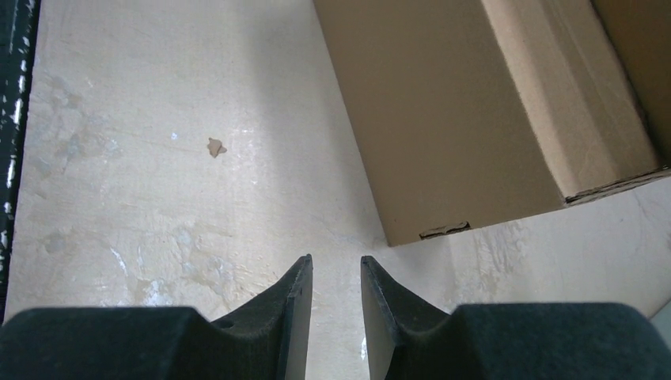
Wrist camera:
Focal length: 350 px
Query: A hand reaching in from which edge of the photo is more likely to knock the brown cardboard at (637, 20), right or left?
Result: right
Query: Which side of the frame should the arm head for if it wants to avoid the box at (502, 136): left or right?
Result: left
